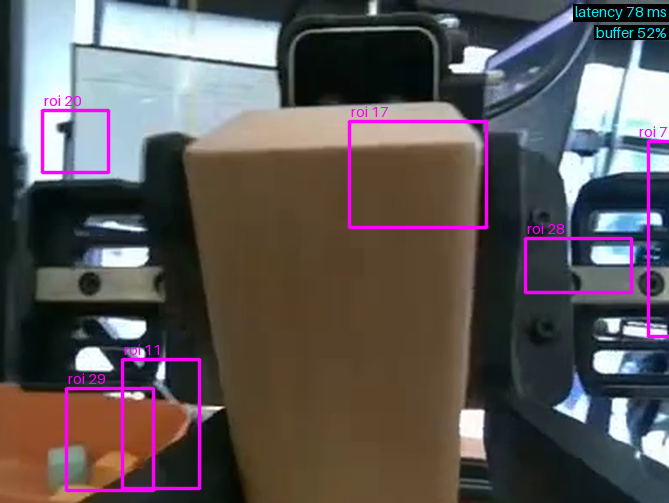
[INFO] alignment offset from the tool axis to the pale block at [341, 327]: 0.010 meters left, 0.029 meters up
